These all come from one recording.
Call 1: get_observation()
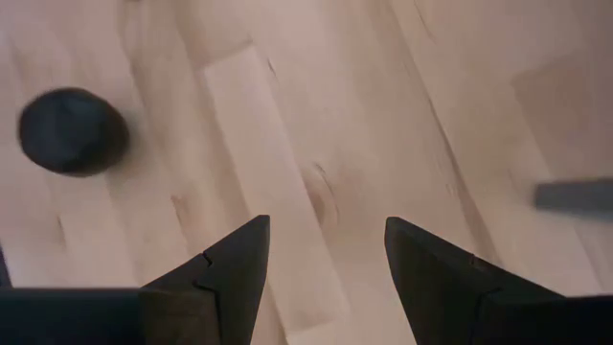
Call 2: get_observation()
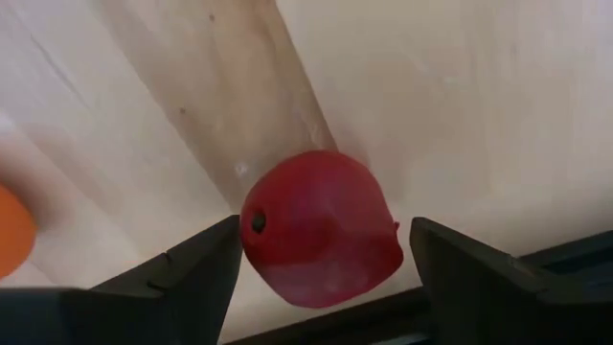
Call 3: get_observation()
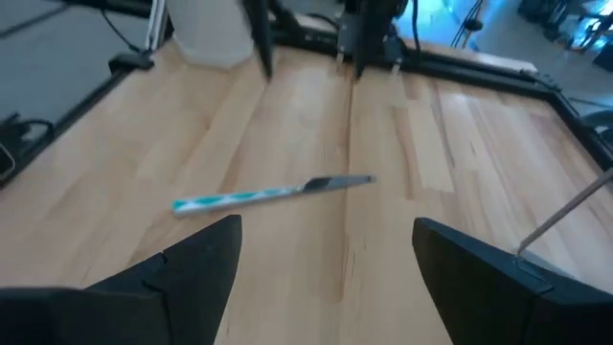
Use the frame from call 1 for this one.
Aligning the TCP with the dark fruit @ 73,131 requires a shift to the left.
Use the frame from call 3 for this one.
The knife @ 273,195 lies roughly 0.225 meters from the fingertips.
